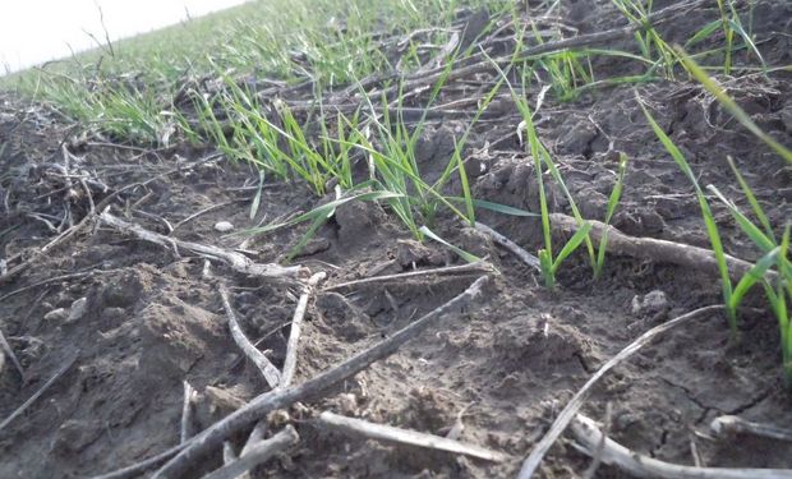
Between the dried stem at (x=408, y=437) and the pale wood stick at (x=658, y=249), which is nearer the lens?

dried stem

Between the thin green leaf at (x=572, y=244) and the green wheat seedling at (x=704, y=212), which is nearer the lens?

green wheat seedling

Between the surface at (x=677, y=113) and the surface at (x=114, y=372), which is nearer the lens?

surface at (x=114, y=372)

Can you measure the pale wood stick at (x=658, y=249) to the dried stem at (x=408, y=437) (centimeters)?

16.4

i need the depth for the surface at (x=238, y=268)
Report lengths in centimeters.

50.4

